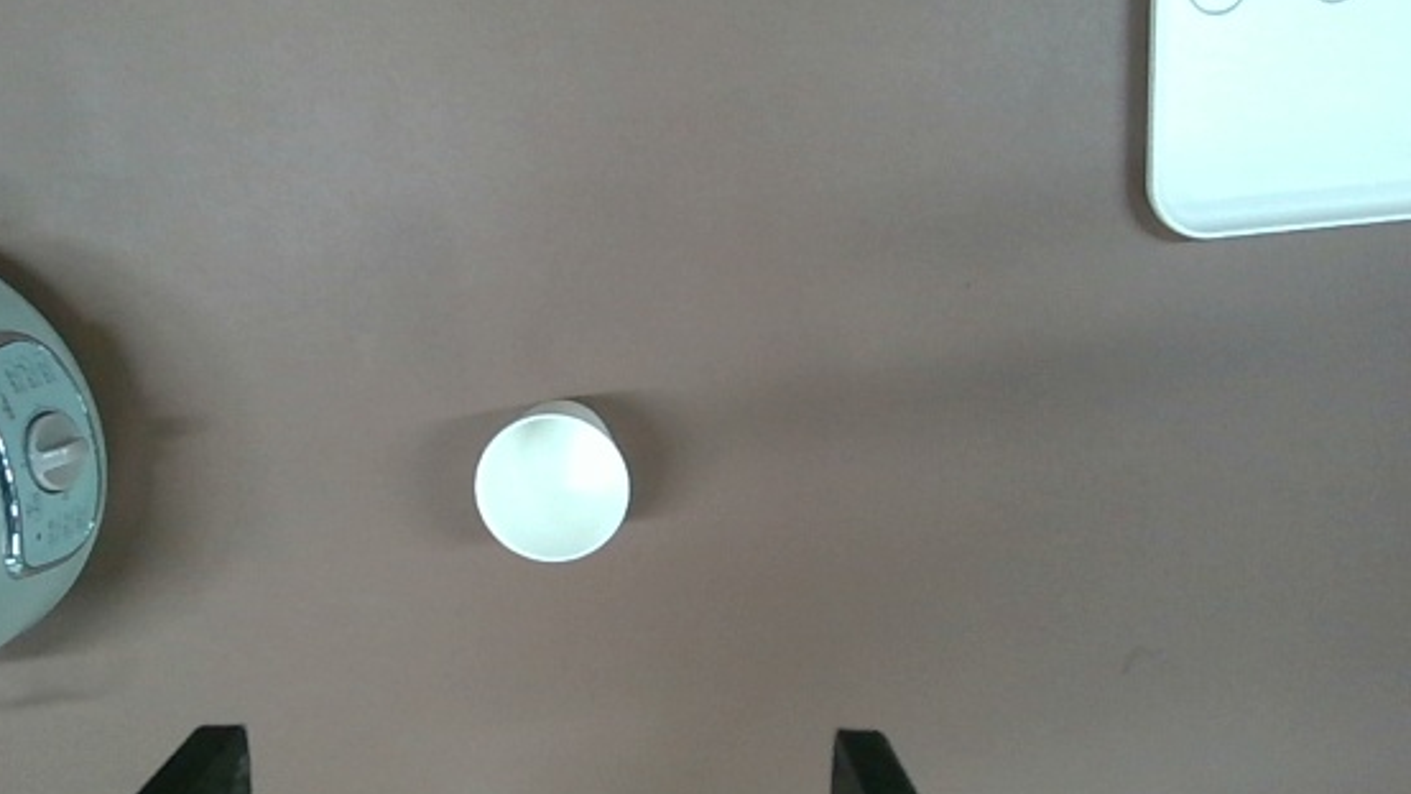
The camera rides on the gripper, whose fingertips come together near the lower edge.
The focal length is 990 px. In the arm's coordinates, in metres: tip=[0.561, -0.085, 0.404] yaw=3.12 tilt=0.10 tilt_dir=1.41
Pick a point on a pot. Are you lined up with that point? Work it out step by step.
Pot: at (24, 458)
Where the gripper would land: (594, 387)
Error right in the image: about -0.276 m
Error up in the image: about -0.015 m
Image right, in the arm's axes = (cos(yaw), sin(yaw)) = (cos(3.12), sin(3.12)) = (-1.000, 0.022)
Image up, in the arm's axes = (-sin(yaw), cos(yaw)) = (-0.022, -1.000)
Move = error right * image right + error up * image up = -0.276 * (-1.000, 0.022) + (-0.015) * (-0.022, -1.000) = (0.276, 0.009) m
Goal = tip + move = (0.561, -0.085) + (0.276, 0.009) = (0.837, -0.076) m
Distance to move = sqrt(0.276^2 + 0.009^2) = 0.276 m
Lined up (within 0.02 m)? 0.276 >= 0.02, so no
